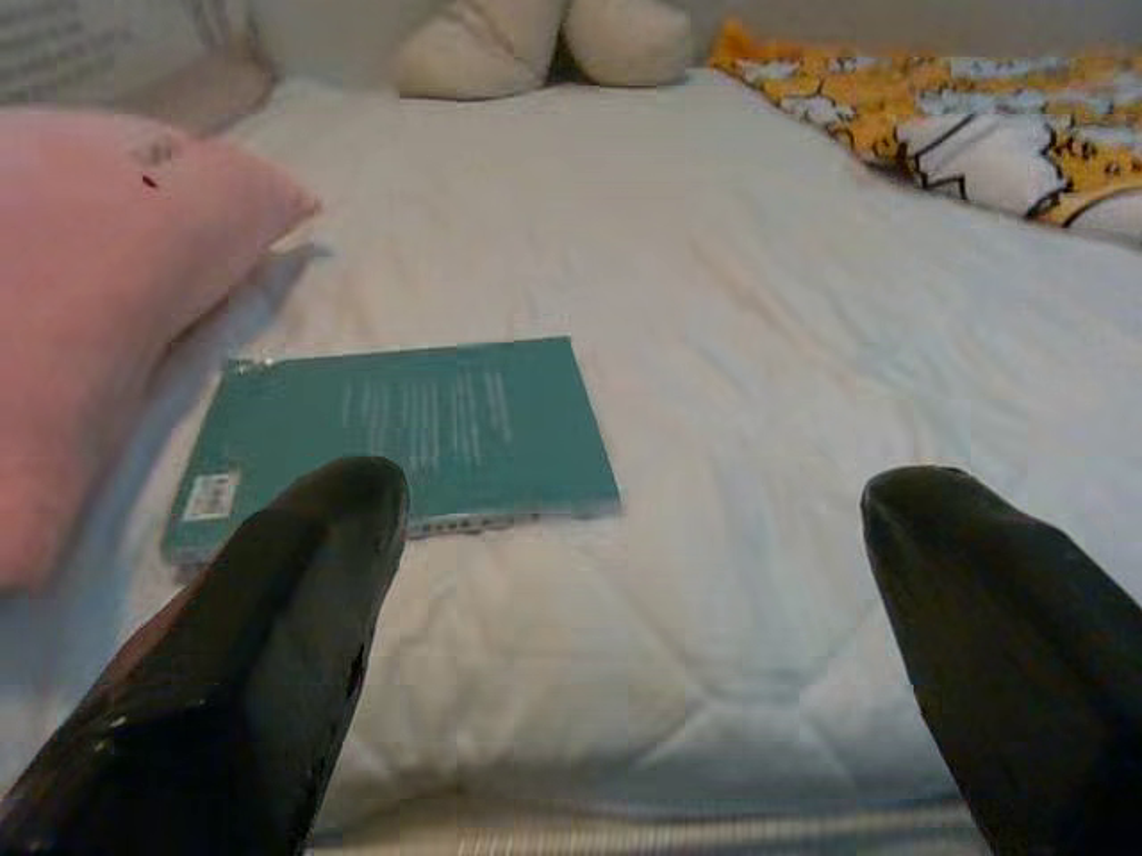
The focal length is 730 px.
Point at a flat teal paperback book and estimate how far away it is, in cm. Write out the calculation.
Location: (402, 436)
Endpoints: (186, 469), (595, 414)
Size in pixels = √((595 - 186)² + (469 - 414)²) = 413 px
True size ≈ 22.7 cm
Depth = focal length × true size / size in pixels = 730 × 22.7 / 413 = 40.1 cm
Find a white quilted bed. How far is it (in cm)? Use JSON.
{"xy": [750, 391], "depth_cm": 45.8}
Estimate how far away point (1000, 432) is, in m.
0.420
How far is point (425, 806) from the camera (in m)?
0.294
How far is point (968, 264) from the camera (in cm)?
61.9
